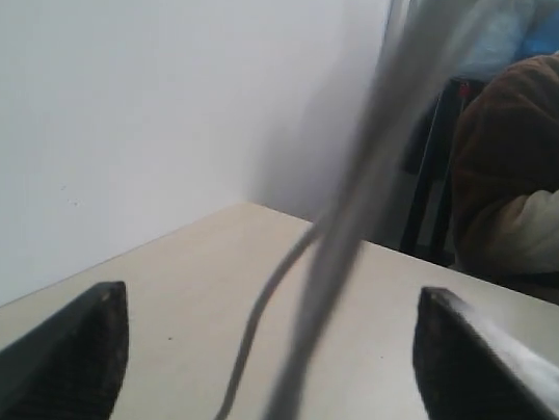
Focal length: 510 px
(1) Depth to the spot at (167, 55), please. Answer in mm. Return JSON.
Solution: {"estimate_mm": 552}
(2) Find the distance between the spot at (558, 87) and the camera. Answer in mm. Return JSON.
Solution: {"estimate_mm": 829}
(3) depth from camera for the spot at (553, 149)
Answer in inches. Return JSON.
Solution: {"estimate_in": 30.9}
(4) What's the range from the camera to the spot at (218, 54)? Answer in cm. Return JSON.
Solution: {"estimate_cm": 63.1}
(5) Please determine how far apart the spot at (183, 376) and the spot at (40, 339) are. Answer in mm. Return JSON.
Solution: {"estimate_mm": 350}
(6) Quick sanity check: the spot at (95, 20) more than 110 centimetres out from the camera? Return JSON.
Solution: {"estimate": false}
